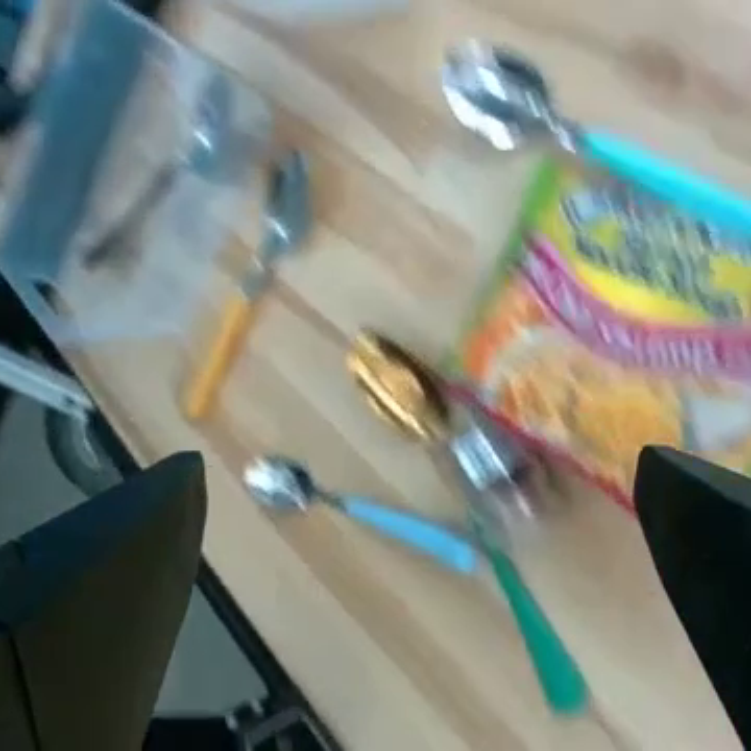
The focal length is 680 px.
Along the gripper's pointing direction, the ramen packet at (668,332) lies ahead of the fingertips by 13.4 centimetres.
Measured sideways from the fingers, the position of the ramen packet at (668,332) is 9.4 centimetres right.
